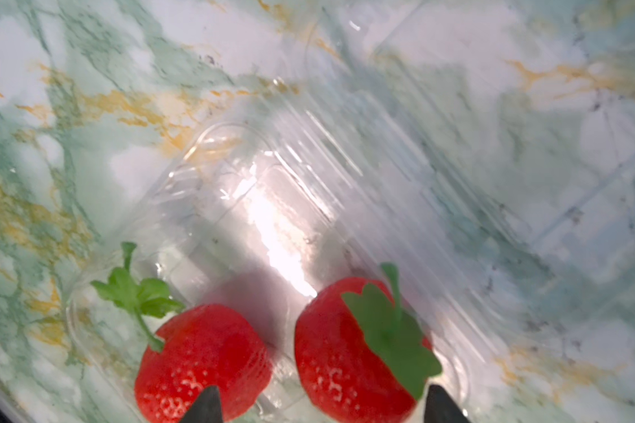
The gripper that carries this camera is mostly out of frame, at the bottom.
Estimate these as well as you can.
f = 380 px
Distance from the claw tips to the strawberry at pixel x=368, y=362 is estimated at 2.1 cm.
